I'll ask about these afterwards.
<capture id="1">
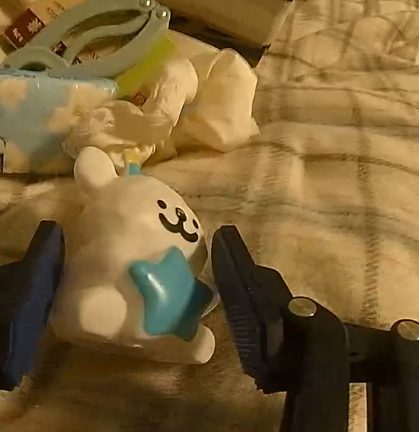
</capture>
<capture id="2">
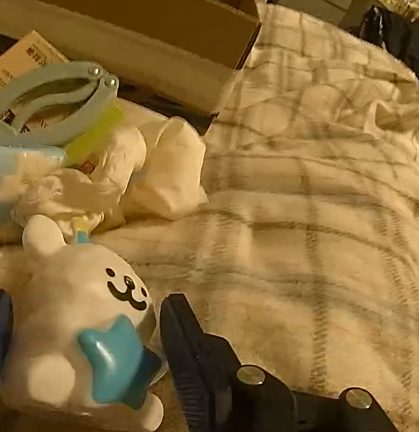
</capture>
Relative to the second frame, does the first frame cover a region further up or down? Down.
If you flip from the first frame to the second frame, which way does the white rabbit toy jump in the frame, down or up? Down.
